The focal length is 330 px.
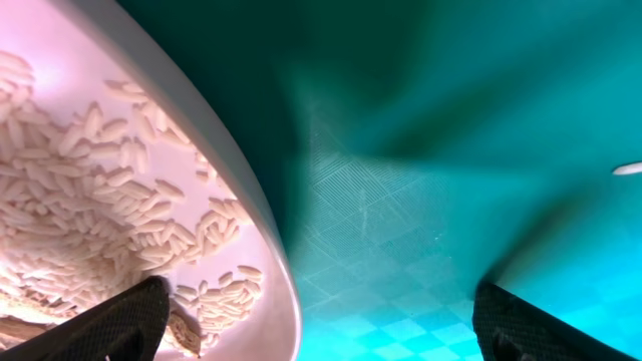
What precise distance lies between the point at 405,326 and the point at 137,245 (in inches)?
3.53

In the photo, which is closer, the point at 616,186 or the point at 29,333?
the point at 616,186

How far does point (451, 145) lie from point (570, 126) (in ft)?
0.069

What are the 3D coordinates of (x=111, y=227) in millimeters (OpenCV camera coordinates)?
(-51, 11, 77)

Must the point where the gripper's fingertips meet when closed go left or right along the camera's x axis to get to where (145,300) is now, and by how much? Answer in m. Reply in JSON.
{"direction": "left", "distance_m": 0.045}

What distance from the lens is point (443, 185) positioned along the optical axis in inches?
2.86

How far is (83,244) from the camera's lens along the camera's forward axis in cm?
8.0

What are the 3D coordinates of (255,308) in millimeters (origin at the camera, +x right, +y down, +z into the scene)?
(-20, 38, 97)

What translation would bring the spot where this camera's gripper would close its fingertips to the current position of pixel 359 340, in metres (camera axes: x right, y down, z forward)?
(0.015, 0.027, 0.028)

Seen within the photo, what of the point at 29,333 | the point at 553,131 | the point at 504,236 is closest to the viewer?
the point at 553,131

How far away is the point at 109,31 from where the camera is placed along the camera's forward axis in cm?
5.0

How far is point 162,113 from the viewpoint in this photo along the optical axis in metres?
0.061

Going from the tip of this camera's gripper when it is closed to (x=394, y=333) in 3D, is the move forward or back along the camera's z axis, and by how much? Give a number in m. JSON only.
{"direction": "forward", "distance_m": 0.023}

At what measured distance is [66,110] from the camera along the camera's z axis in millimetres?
60

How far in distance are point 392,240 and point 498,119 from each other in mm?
39

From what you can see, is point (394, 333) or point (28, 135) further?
point (394, 333)

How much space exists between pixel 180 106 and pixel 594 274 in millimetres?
113

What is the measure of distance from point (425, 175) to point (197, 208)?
0.052m

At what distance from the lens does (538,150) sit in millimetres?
65

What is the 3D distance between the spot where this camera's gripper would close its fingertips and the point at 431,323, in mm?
45

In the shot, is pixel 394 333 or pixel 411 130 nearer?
pixel 411 130

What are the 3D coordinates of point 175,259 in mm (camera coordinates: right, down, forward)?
(-39, 20, 85)

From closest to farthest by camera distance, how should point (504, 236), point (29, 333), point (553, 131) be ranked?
point (553, 131) < point (504, 236) < point (29, 333)

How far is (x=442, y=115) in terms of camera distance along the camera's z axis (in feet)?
0.203

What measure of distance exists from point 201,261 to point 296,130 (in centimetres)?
4.5

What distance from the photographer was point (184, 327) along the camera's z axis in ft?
0.341

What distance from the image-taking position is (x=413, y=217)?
7.9 centimetres
